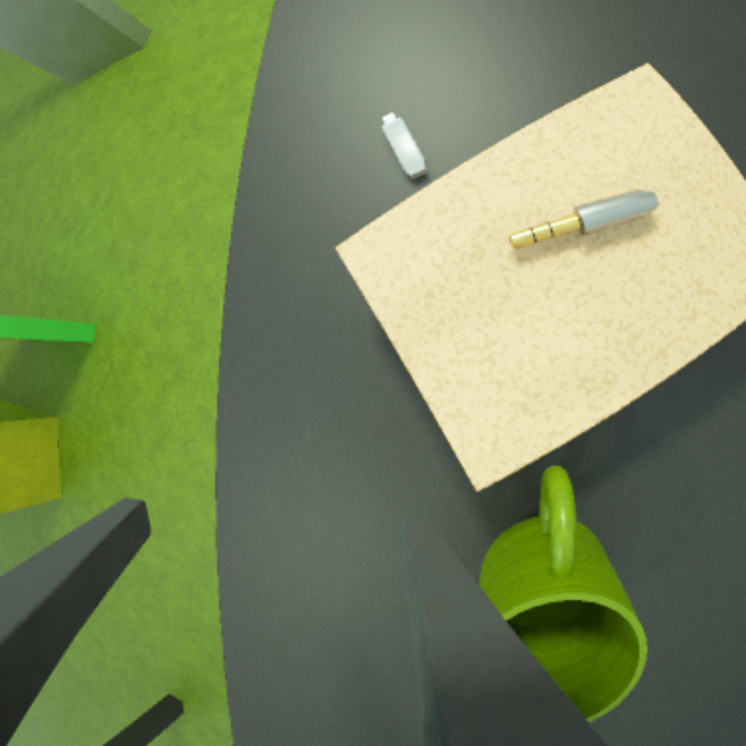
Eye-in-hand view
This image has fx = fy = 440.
What left-right shift would put the TCP in line with the plug located at (x=593, y=218) in m? Positive means right.
0.115
From the jaws, how far left or right is the box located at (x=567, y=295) in m? Count right as positive.
0.108
The mug located at (x=567, y=628) — how much sideways and how much up or down to line up in m? Use signs: + is right and up.
[0.138, -0.107]
How far forward is the box, measured from the fingertips along where the gripper points in m?
0.057
How far across, left or right, is the plug located at (x=403, y=147) from the jaws in m? Positive means right.
0.050
